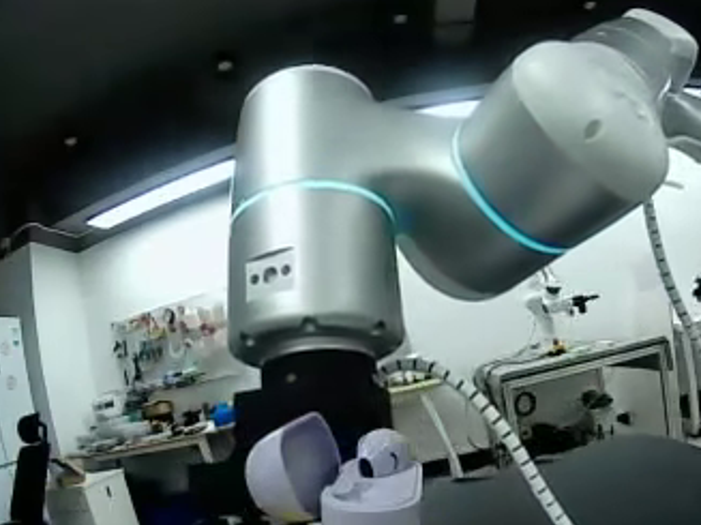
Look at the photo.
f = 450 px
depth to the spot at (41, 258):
3.2 metres
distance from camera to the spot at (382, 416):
0.2 metres
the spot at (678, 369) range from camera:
2.5 metres
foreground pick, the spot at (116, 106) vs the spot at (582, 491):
The spot at (582, 491)
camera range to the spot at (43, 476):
1.7 metres
